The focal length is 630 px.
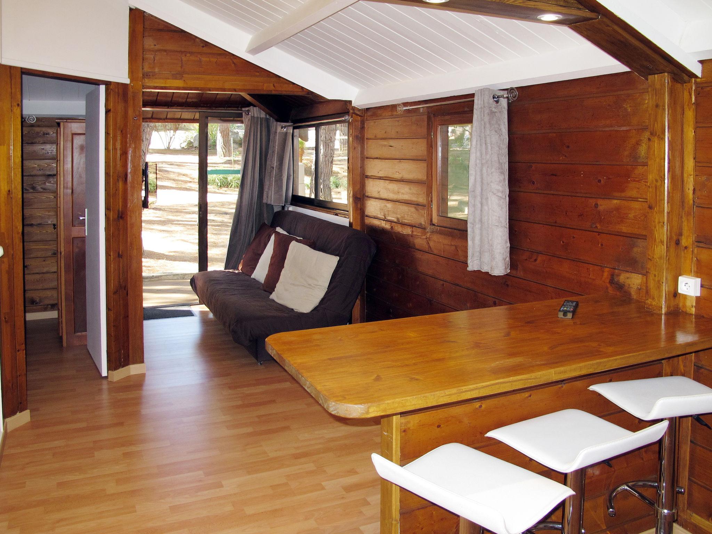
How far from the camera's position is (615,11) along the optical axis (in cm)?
213

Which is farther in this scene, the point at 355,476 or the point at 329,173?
the point at 329,173

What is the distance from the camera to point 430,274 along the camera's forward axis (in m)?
4.25

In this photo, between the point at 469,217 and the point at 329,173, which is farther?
the point at 329,173

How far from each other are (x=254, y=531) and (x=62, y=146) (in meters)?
3.45

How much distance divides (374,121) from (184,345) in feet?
7.68

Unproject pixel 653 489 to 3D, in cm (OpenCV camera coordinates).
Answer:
(122, 91, 258)

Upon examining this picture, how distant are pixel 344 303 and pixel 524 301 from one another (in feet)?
5.31

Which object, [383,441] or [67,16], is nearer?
[383,441]

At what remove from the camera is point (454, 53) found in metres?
3.46

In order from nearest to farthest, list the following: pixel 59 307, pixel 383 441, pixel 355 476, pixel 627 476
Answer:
pixel 383 441, pixel 627 476, pixel 355 476, pixel 59 307

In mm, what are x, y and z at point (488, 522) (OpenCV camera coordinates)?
(302, 580, 1432)

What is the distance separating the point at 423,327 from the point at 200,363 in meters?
2.70

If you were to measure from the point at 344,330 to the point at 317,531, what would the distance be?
0.89m

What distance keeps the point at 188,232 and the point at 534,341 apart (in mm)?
6291

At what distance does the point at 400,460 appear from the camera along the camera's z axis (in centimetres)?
202

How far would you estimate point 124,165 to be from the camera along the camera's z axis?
13.7 feet

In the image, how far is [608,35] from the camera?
7.34ft

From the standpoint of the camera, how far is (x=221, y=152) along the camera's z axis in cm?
686

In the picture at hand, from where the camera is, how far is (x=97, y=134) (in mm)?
4129

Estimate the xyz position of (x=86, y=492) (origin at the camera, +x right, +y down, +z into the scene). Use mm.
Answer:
(-1218, 1022, 2854)

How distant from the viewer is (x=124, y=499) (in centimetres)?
280

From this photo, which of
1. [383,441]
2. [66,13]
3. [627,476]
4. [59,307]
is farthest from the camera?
[59,307]
